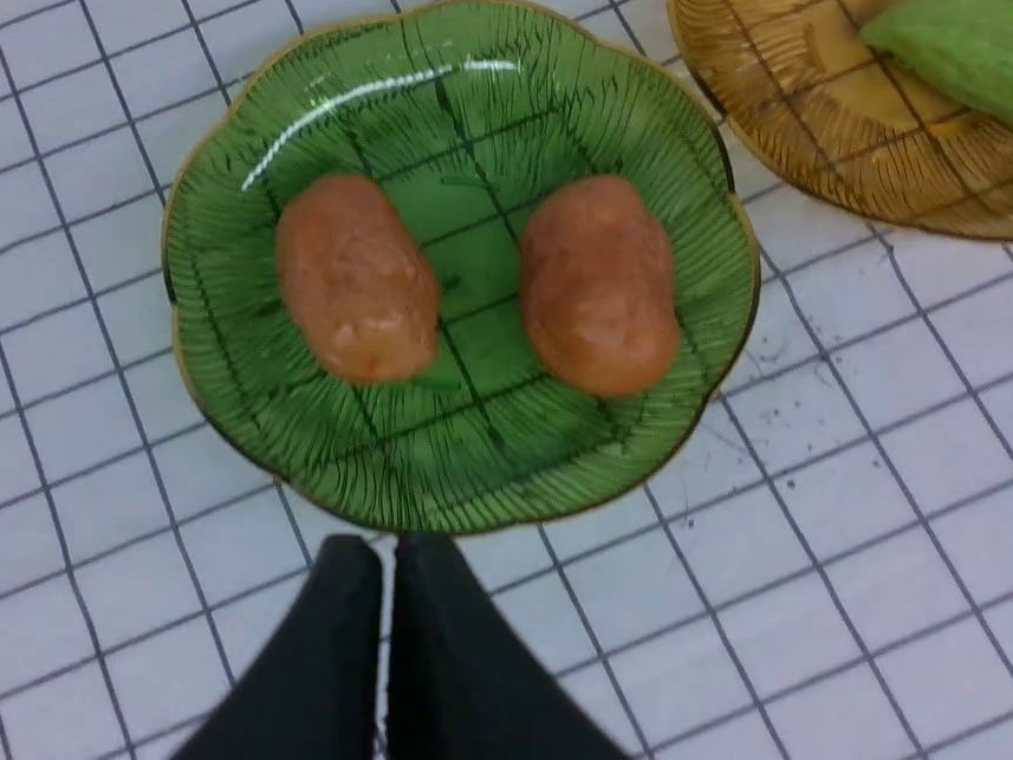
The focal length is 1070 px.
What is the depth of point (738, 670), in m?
0.423
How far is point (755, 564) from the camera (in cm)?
43.4
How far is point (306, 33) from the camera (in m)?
0.474
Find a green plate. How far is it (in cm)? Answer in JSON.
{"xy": [216, 181], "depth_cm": 46.5}
